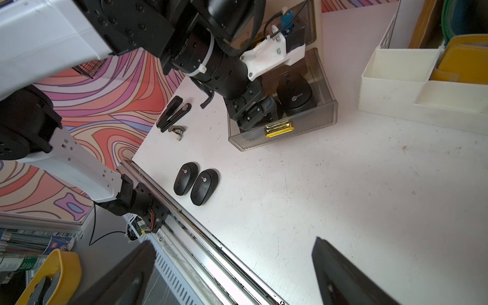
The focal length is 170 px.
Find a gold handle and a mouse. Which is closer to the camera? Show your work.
Gold handle: pixel (280, 128), depth ≈ 32.6 cm
Mouse: pixel (207, 180), depth ≈ 45.1 cm
Comparison: 32.6 < 45.1
Closer: gold handle
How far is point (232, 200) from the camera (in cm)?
42.5
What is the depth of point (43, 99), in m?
0.28
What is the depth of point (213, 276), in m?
0.38
